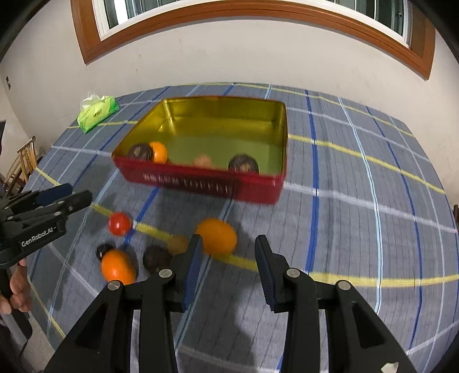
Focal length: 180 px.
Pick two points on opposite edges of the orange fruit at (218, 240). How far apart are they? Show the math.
Actual size ≈ 3.9 cm
Edge pixels: (209, 218), (225, 254)
Size in pixels = √((225 − 209)² + (254 − 218)²) = 39 px
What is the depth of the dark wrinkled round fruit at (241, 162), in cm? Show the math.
Actual size ≈ 3.5 cm
Edge pixels: (229, 161), (257, 164)
Size in pixels = √((257 − 229)² + (164 − 161)²) = 28 px
Distance = focal length × actual size ÷ size in pixels = 180 × 3.5 ÷ 28 = 22.5 cm
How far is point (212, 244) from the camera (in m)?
0.16
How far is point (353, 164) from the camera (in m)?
0.24
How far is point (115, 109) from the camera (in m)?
0.42
